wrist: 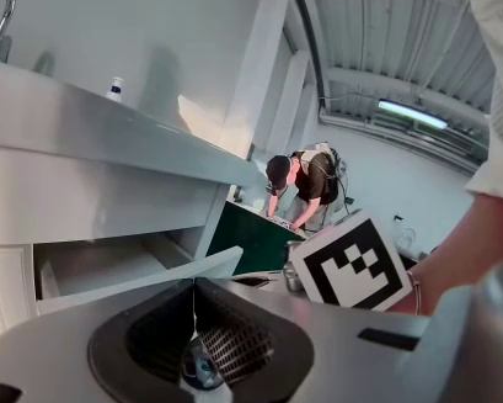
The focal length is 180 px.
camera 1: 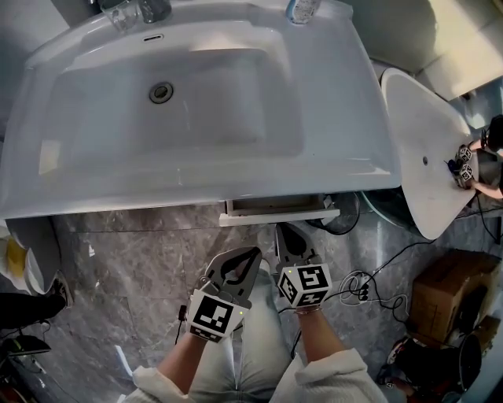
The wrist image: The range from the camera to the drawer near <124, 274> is 0.27 m.
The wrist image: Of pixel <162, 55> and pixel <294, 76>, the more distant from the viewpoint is pixel <294, 76>.
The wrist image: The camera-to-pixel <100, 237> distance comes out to 0.16 m.
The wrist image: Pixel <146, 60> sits 0.61 m from the camera.
